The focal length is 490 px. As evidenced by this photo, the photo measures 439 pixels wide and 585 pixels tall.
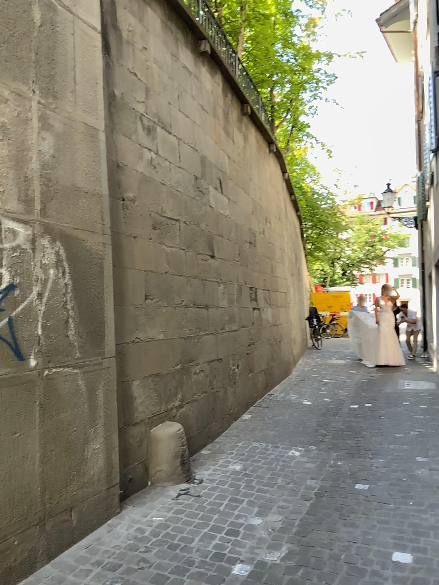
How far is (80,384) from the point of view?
3223mm

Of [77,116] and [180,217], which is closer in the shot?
[77,116]

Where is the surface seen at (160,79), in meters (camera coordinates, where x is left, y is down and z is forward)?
(0.59, -2.05, 4.75)

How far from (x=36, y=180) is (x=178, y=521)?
2424 millimetres

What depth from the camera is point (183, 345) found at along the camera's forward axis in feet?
15.6

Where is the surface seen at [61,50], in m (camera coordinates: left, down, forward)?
(1.04, -1.58, 3.22)

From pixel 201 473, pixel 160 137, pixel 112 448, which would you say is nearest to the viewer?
pixel 112 448

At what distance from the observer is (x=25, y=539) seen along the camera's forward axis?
2.76m

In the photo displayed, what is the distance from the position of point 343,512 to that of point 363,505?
0.19 m

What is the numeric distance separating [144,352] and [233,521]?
150 cm

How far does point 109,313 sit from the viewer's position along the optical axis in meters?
3.51

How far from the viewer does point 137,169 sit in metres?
4.18

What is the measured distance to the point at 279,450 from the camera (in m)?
4.78

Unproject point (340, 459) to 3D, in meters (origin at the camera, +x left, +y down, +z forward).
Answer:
(-1.09, 1.53, 4.44)

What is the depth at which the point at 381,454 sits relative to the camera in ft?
14.8

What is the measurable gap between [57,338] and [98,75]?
1.93 meters

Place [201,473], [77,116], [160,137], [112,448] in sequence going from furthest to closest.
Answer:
[160,137], [201,473], [112,448], [77,116]

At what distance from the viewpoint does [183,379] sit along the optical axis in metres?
4.73

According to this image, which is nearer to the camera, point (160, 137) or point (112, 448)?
point (112, 448)

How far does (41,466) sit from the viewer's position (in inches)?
114

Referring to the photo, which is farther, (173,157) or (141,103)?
(173,157)

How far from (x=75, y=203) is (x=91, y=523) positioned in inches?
84.1

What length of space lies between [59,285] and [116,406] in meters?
1.10
